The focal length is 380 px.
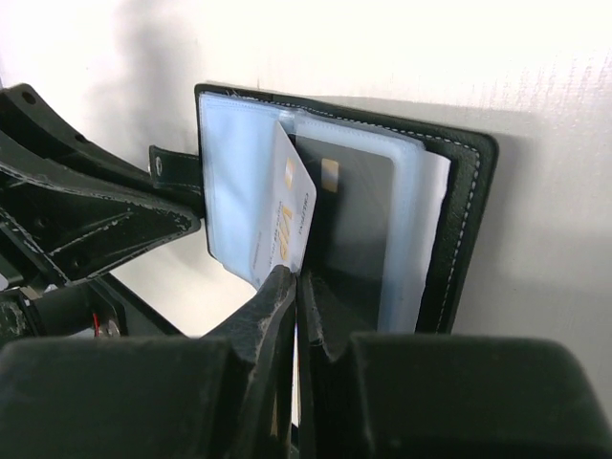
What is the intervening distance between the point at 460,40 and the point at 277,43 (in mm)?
81

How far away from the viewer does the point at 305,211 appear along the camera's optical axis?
0.408ft

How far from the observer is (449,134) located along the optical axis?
107 millimetres

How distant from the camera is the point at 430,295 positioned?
0.121 m

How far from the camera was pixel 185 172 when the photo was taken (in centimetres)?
20.8

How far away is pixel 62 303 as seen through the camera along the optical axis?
0.433 m

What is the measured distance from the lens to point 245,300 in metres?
0.241

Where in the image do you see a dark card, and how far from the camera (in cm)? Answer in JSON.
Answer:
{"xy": [349, 210], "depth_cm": 12.7}

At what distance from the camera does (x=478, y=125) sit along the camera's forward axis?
0.400 feet

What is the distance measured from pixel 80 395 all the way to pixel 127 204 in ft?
0.617

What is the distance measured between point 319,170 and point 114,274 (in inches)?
13.48

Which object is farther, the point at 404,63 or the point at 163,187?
the point at 163,187

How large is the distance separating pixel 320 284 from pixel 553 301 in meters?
0.077

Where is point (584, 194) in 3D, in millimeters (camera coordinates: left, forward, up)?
(-82, 108, 12)

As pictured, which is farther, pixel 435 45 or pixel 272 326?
pixel 435 45

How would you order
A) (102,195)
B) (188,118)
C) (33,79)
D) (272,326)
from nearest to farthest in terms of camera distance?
1. (272,326)
2. (102,195)
3. (188,118)
4. (33,79)

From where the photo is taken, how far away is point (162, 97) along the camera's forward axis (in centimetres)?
23.8

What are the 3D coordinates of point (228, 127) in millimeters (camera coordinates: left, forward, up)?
(36, 176, 50)
